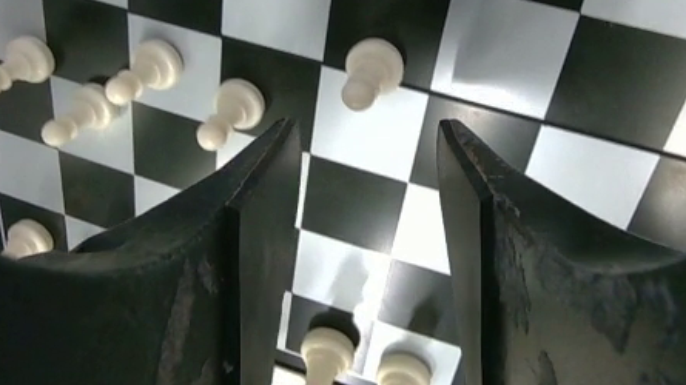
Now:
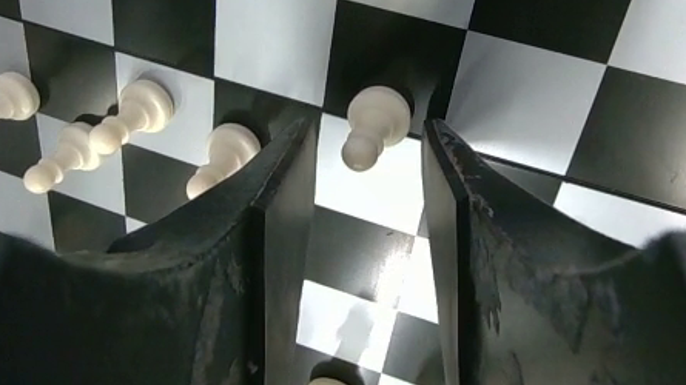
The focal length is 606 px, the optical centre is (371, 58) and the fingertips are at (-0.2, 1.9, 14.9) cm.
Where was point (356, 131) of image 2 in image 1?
[354, 76]
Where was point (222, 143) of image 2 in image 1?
[229, 97]
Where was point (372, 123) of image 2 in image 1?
[368, 69]
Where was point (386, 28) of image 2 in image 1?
out of view
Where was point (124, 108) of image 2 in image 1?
[136, 64]
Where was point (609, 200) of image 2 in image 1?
[584, 142]
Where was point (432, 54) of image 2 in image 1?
[422, 7]
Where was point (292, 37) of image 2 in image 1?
out of view
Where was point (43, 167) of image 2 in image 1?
[59, 122]
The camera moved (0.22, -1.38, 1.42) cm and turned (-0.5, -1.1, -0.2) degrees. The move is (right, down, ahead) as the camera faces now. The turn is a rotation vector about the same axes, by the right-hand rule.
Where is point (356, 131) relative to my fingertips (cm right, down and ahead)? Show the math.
In image 1: (354, 76)
Lens distortion: small
With the camera's turn undone = (354, 76) rotated by (0.5, 1.1, 0.2) degrees = (366, 71)
Disparity in y = 71 - 131 = -60 px
Pixels from centre = 71 - 58 = 13 px
Depth = (focal length · move down - pixels from centre · move ahead) / disparity = (606 · (-1.38) - 13 · 1.42) / (-60) = (-836.28 - 18.46) / (-60) = -854.74 / (-60) = 14.2 cm
Right of the camera = (x - centre x) · depth / focal length = (356 - 371) · 14.2 / 606 = -0.4 cm
Down from the camera = (y - centre y) · depth / focal length = (131 - 58) · 14.2 / 606 = 1.7 cm
Offset = (right, down, depth) - fingertips = (-0.4, 1.7, 14.2) - (-0.2, 1.9, 14.9) = (-0.2, -0.2, -0.7) cm
If I closed now, would that point be between the fingertips? yes
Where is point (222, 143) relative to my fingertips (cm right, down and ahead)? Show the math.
In image 1: (229, 97)
Lens distortion: small
With the camera's turn undone = (229, 97) rotated by (0.5, 1.1, 0.2) degrees = (241, 91)
Disparity in y = 91 - 143 = -52 px
Pixels from centre = 91 - 58 = 33 px
Depth = (focal length · move down - pixels from centre · move ahead) / disparity = (606 · (-1.38) - 33 · 1.42) / (-52) = (-836.28 - 46.86) / (-52) = -883.14 / (-52) = 17.0 cm
Right of the camera = (x - centre x) · depth / focal length = (222 - 371) · 17.0 / 606 = -4.2 cm
Down from the camera = (y - centre y) · depth / focal length = (143 - 58) · 17.0 / 606 = 2.4 cm
Offset = (right, down, depth) - fingertips = (-4.2, 2.4, 17.0) - (-0.2, 1.9, 14.9) = (-4.0, 0.5, 2.1) cm
If I closed now, would that point be between the fingertips? no
